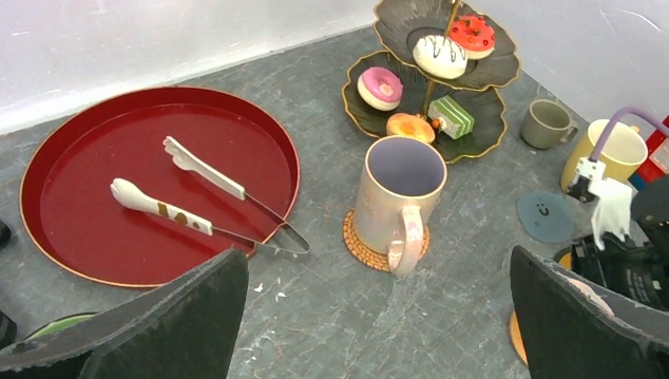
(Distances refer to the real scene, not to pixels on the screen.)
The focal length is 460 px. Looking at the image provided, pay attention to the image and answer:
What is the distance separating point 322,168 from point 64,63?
0.349 m

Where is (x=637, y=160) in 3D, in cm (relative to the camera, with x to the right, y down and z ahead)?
(39.6, -3.8, 55.5)

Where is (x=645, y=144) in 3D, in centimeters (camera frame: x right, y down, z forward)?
(40.7, -6.0, 55.6)

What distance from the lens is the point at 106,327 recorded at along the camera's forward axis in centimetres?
8.8

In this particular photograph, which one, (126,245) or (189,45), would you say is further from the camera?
(189,45)

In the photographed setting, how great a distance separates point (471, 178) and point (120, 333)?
59.1cm

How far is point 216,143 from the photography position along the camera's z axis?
2.045ft

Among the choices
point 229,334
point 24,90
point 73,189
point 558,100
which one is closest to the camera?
point 229,334

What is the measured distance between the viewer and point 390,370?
1.497 ft

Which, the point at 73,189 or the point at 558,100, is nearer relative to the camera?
the point at 73,189

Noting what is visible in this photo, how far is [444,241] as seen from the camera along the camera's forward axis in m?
0.559

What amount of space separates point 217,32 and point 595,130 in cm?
55.7

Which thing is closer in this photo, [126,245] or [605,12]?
[126,245]

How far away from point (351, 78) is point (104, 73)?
0.336 m

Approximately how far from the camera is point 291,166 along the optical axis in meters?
0.597

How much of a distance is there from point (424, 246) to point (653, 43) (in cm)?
47.9

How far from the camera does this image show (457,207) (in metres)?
0.593

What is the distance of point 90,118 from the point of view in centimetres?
60.8

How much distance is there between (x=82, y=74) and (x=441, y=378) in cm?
58.7

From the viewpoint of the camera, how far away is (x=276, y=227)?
528 millimetres

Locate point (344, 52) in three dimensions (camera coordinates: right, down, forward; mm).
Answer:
(19, -231, 780)

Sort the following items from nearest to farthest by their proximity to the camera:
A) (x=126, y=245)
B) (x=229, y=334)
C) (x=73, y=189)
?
1. (x=229, y=334)
2. (x=126, y=245)
3. (x=73, y=189)

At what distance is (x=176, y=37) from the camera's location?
676 mm
